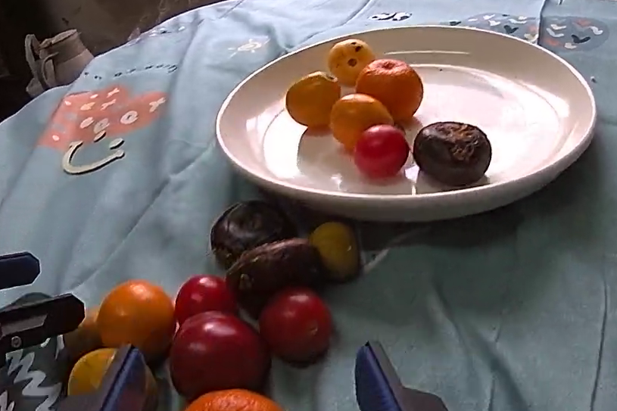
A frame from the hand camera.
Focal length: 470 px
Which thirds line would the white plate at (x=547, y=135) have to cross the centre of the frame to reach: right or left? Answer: left
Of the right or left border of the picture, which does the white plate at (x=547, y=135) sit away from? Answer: left
